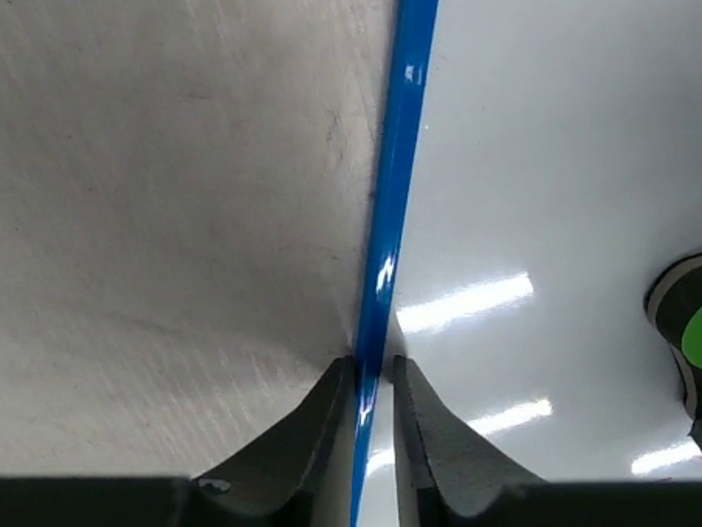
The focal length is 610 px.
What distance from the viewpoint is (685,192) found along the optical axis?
0.142 metres

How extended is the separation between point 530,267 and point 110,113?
0.317 ft

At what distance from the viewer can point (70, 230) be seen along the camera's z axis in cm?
12.0

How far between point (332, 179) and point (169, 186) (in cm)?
3.1

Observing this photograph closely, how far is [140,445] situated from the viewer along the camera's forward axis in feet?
0.506

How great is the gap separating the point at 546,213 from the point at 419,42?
0.052 meters

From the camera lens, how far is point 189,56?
0.341 feet

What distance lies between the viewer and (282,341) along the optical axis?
0.145m

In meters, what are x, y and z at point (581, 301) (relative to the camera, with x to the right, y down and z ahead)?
(0.059, 0.010, 0.156)

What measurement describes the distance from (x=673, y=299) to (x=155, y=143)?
12.7 cm

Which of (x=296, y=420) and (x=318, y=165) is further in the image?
(x=318, y=165)

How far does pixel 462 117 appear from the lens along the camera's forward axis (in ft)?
0.401

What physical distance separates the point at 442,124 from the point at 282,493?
0.261 feet

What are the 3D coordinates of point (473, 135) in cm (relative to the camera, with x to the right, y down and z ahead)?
(2.4, -2.6, 12.6)

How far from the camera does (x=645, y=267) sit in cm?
15.3

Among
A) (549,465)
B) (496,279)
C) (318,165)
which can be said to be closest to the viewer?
(318,165)

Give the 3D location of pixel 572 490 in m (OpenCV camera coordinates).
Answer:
(0.012, 0.013, 0.033)

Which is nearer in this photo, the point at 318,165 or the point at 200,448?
the point at 318,165

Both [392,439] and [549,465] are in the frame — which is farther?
[549,465]

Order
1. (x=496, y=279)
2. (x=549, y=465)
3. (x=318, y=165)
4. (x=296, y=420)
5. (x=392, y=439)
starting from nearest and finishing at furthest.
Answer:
(x=296, y=420), (x=318, y=165), (x=496, y=279), (x=392, y=439), (x=549, y=465)

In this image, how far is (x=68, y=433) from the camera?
0.483 feet

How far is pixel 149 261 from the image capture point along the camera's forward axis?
12.7cm

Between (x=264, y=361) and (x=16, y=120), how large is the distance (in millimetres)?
73
